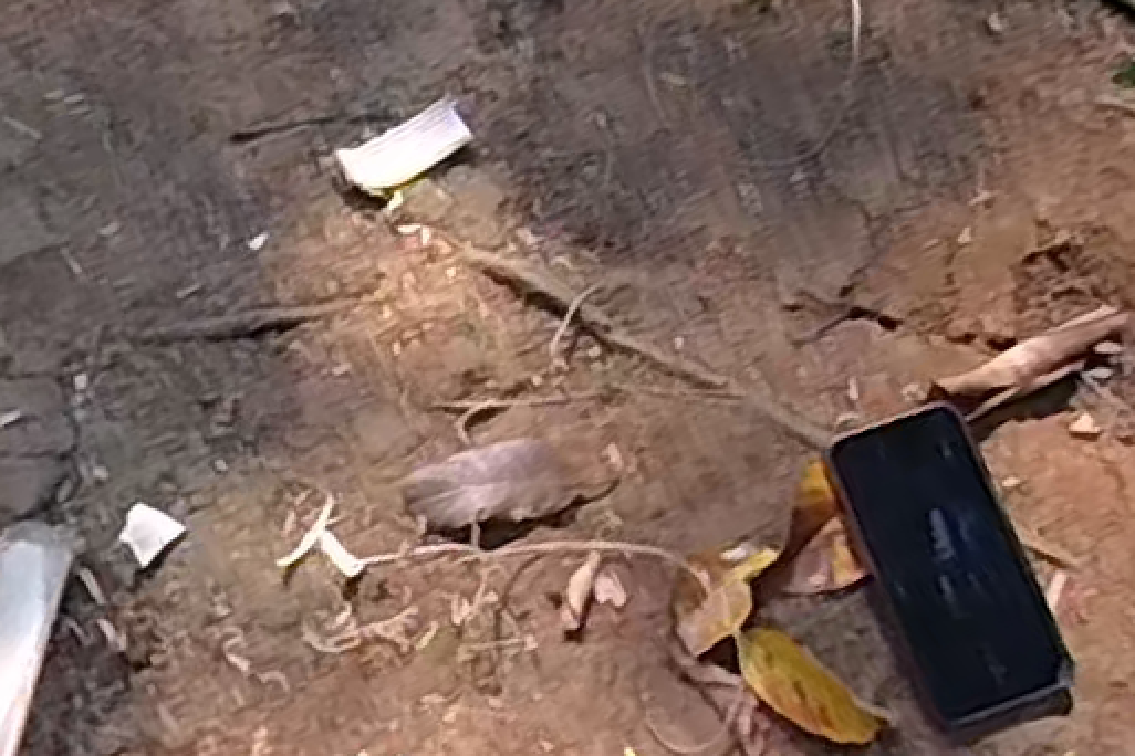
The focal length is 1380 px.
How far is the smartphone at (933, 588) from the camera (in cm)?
67.0
